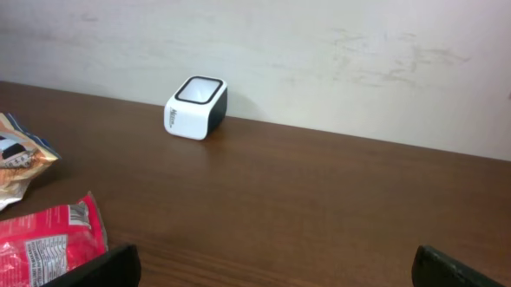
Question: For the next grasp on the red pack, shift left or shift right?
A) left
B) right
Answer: A

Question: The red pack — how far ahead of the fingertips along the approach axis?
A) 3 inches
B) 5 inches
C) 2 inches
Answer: B

